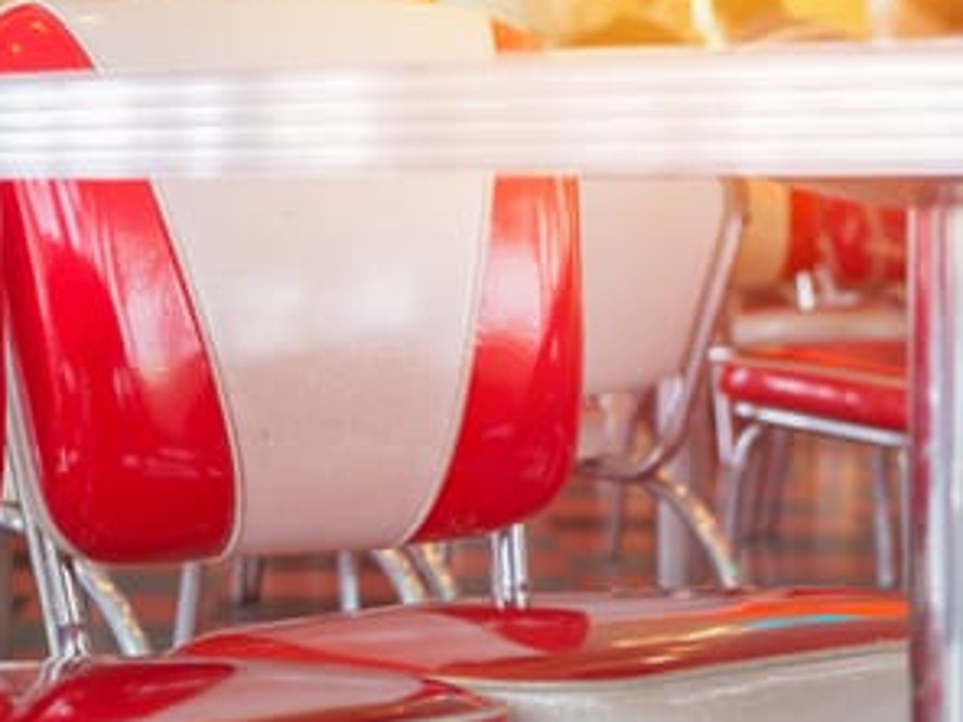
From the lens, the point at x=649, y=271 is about 3.58 metres away.
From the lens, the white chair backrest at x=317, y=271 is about 2.48 metres away.
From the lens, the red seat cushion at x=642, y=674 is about 2.15 metres away.
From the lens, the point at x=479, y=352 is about 2.51 metres away.
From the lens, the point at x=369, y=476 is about 2.49 metres away.
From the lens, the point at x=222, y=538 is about 2.46 metres away.
